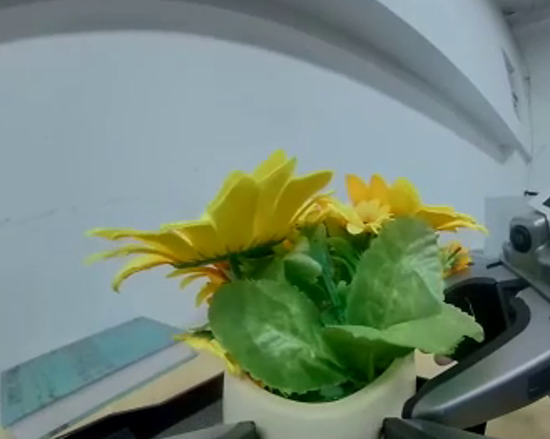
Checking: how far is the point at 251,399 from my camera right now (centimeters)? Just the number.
8.1
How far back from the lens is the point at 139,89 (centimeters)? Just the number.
44.1
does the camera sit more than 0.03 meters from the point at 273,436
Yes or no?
yes
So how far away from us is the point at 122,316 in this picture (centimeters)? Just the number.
39.9
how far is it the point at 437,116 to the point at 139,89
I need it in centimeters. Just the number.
104.3
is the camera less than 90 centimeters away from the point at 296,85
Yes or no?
yes
